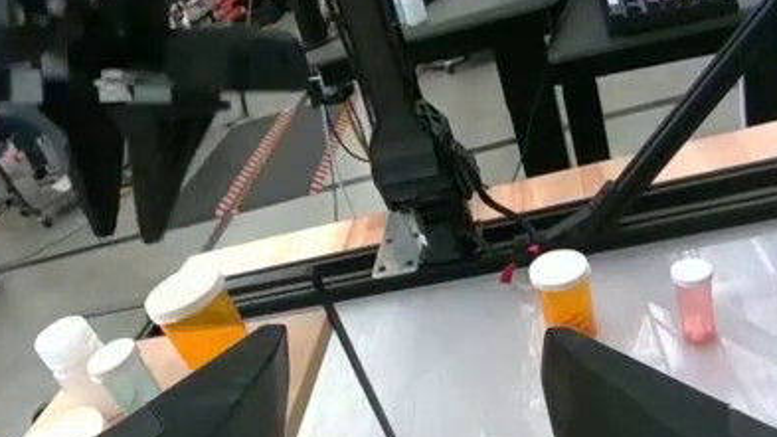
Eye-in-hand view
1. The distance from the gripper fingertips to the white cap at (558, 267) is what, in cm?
About 42.1cm from the white cap at (558, 267).
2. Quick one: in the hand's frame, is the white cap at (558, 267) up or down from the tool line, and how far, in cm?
Shift 13.6cm down.
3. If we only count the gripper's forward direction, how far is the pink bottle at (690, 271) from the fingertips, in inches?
12.9in from the fingertips.
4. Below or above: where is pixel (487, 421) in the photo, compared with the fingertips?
In the photo, pixel (487, 421) is below the fingertips.
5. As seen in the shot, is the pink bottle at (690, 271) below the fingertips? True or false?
False.
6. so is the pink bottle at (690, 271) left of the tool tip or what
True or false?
False
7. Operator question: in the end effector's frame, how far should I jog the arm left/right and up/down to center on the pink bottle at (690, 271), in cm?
Shift 22.6cm to the right and 12.1cm down.
